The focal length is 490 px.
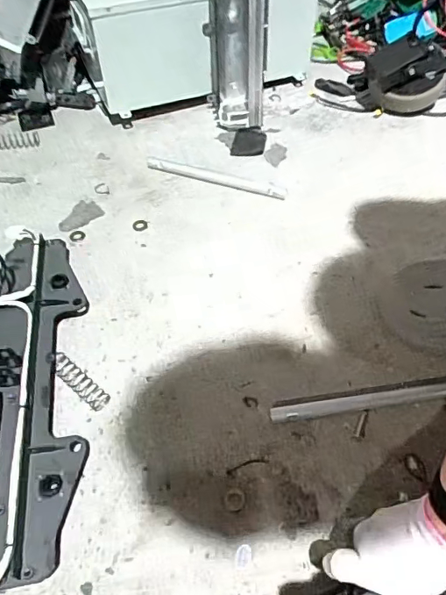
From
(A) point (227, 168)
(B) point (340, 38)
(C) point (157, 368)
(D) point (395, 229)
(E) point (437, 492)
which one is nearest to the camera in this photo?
(E) point (437, 492)

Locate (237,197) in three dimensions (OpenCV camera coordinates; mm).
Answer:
(23, -166, 816)

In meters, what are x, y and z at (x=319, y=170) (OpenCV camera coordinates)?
(0.170, -0.223, 0.866)

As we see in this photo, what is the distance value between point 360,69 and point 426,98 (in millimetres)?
185

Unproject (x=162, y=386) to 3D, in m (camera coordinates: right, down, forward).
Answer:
(-0.076, 0.112, 0.612)

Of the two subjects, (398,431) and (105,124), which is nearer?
(398,431)

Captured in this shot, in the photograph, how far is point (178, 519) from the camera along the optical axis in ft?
1.690

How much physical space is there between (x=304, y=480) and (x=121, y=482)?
0.203m

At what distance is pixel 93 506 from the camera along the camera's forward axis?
0.524 metres

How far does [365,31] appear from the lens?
1.104 m

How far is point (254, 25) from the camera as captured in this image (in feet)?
2.773

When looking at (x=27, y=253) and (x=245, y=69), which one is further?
(x=245, y=69)

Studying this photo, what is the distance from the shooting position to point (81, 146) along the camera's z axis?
899 mm

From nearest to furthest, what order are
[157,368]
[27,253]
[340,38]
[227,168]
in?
[157,368] < [27,253] < [227,168] < [340,38]

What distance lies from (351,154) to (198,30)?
1.128ft

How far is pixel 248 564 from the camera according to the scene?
486 millimetres

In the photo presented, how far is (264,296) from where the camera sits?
0.703 m

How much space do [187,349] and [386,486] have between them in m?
0.290

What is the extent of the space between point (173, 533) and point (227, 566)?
2.56 inches

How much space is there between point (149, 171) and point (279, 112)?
0.303 metres

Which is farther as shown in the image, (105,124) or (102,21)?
(105,124)

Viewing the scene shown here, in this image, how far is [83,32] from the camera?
862mm

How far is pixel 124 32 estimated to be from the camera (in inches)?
32.61
